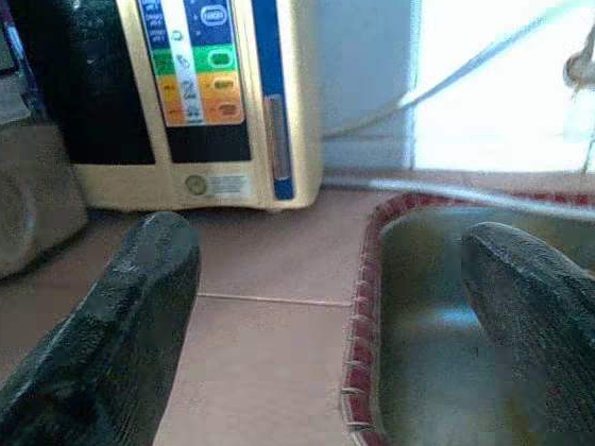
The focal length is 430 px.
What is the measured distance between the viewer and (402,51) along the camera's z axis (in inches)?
17.73

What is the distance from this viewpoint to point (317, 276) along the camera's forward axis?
32.1cm

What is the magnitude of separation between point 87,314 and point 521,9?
0.479 metres

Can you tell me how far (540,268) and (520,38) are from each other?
0.436 metres

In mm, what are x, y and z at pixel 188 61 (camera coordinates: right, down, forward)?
(-83, -123, 327)

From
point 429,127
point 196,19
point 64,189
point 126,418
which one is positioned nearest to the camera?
point 126,418

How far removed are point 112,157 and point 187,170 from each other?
0.068 metres

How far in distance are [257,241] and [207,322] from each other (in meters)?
0.105

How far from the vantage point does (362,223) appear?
1.287 ft

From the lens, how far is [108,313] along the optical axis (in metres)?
0.065

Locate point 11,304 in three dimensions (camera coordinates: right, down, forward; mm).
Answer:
(-207, 59, 311)

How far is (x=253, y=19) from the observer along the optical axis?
1.011 ft

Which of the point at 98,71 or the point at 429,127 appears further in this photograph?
the point at 429,127

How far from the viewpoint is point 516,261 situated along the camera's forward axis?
0.265ft

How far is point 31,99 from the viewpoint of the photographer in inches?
13.49

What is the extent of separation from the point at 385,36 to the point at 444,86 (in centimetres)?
8.3

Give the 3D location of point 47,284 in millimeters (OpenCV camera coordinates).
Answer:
(-192, 47, 330)

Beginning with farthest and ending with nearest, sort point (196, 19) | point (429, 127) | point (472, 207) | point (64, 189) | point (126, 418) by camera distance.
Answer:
point (429, 127) > point (472, 207) > point (64, 189) > point (196, 19) > point (126, 418)

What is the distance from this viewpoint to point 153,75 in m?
0.336

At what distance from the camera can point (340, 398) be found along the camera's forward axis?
22.0 cm

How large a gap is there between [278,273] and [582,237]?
0.999 feet

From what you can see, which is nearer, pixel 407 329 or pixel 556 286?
pixel 556 286
